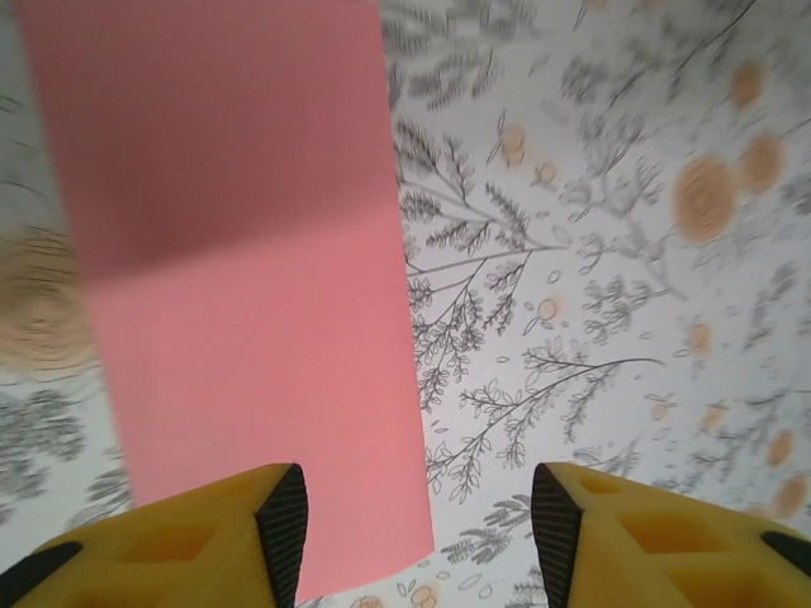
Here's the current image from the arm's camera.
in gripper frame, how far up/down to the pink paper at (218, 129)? Up by 0.055 metres
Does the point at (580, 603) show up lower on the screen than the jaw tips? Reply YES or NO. YES
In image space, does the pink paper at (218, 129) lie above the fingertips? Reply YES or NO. YES
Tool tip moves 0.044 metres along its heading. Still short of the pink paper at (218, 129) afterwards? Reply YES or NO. YES
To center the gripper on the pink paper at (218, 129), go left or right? Left
